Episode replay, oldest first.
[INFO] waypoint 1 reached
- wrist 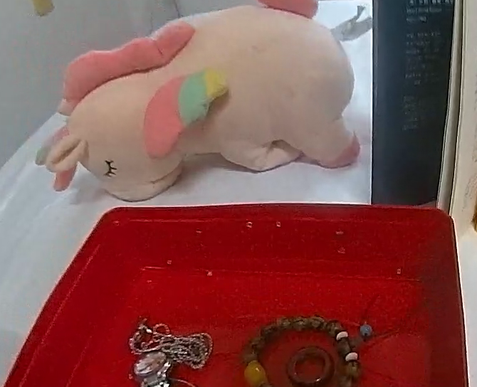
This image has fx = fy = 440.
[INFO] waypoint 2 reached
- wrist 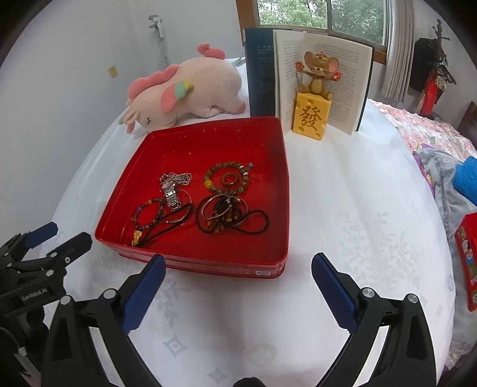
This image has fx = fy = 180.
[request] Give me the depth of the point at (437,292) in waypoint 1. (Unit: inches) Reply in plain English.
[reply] Its depth is about 9.2 inches.
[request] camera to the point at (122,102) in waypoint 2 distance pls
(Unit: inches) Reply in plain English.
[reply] Somewhere near 44.4 inches.
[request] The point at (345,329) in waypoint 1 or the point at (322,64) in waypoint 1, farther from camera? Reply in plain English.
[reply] Looks like the point at (322,64) in waypoint 1.
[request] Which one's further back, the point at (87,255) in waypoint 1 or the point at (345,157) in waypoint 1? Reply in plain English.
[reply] The point at (345,157) in waypoint 1 is more distant.
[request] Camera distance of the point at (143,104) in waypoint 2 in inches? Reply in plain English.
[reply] Close to 12.8 inches.
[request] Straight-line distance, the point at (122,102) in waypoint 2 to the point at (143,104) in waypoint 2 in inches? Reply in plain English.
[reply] Best guess: 49.9 inches.
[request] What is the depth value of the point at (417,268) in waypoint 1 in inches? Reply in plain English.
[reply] Its depth is about 10.7 inches.
